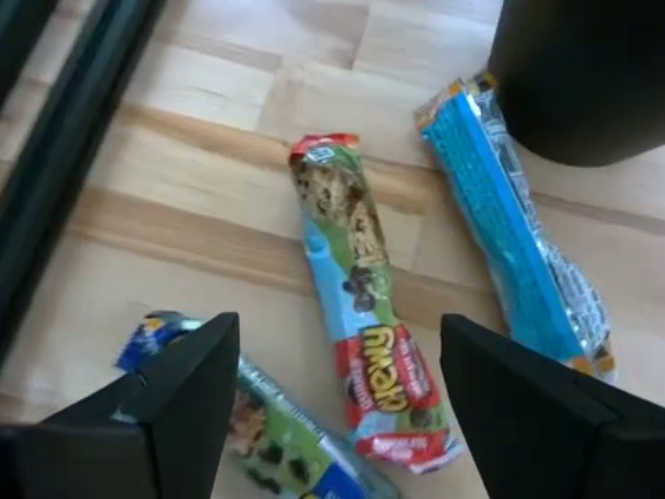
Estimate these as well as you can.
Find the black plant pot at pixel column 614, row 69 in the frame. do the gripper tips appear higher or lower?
lower
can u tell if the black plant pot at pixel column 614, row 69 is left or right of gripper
right
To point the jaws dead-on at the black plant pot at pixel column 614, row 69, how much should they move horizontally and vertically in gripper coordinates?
right: 8cm, up: 6cm
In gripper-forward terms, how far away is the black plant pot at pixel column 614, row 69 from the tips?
4cm
